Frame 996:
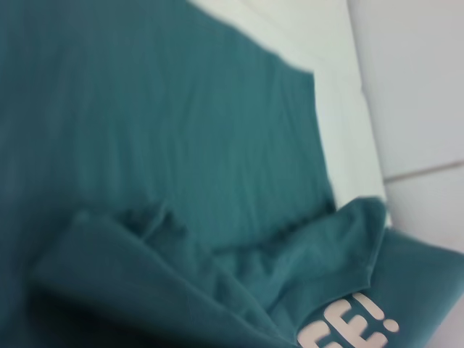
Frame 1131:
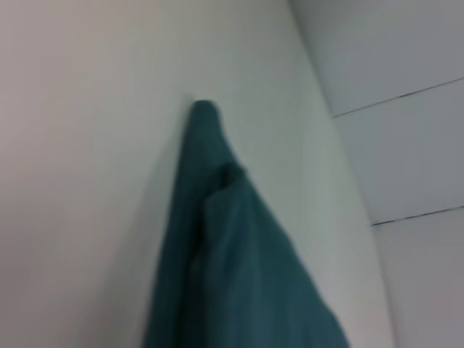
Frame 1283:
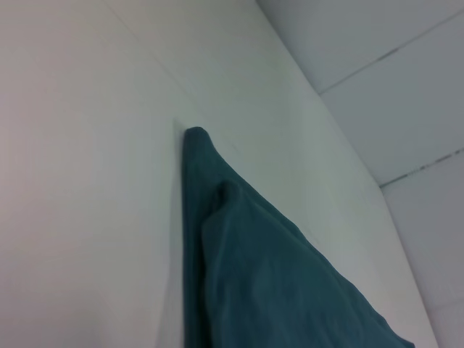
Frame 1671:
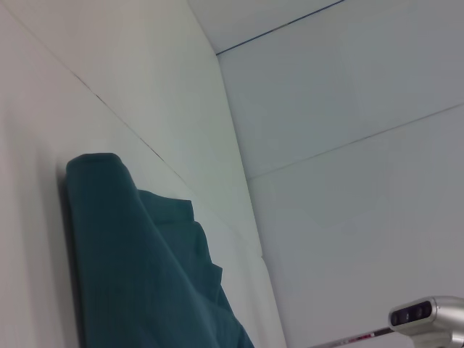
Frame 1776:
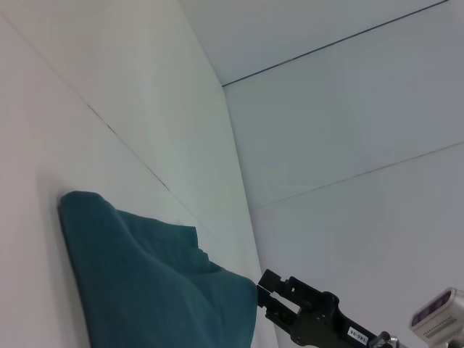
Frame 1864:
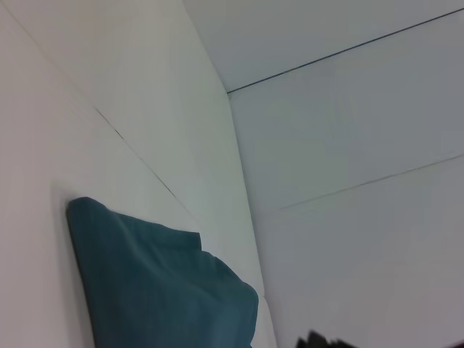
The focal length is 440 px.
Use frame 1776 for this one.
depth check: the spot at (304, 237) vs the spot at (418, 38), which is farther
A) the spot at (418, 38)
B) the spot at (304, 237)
A
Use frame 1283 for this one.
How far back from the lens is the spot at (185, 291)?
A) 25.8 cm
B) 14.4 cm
A
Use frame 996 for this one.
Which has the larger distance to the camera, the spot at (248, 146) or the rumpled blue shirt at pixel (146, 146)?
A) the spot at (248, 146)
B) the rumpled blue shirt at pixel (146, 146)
A
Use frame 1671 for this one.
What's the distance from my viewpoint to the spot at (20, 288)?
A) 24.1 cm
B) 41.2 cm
A
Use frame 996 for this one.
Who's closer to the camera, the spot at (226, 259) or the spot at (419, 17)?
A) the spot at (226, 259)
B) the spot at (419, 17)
A
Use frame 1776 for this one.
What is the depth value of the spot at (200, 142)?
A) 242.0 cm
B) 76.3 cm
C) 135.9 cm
B
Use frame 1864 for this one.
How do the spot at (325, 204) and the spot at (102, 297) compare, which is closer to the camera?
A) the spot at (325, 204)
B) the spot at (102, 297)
B
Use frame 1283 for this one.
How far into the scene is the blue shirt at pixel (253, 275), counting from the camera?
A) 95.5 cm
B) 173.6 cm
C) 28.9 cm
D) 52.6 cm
C
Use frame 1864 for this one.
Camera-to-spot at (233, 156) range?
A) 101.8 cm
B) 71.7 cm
A
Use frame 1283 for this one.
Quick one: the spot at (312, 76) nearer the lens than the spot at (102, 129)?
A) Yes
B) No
B
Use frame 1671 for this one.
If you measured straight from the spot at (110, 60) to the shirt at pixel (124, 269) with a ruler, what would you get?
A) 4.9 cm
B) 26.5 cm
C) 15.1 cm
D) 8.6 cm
B
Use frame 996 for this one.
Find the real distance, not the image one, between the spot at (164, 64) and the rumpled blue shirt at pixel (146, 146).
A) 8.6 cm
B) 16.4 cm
A
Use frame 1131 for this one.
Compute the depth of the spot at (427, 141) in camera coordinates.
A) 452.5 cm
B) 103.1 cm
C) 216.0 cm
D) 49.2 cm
B
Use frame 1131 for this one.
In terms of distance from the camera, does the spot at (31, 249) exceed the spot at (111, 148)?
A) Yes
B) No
B
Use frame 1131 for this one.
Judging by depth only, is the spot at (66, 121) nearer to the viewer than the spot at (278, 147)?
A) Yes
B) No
A
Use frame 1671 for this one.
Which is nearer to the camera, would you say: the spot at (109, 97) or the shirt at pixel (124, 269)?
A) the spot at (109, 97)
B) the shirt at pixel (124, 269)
B
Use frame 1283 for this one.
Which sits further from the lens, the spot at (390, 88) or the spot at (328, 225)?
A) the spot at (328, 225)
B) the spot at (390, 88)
B
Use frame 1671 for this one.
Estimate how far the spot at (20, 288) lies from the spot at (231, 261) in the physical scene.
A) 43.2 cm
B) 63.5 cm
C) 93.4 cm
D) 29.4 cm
A
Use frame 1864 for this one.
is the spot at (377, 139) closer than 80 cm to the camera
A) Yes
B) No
B
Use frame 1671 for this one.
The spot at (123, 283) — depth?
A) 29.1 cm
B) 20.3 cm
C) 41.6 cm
A
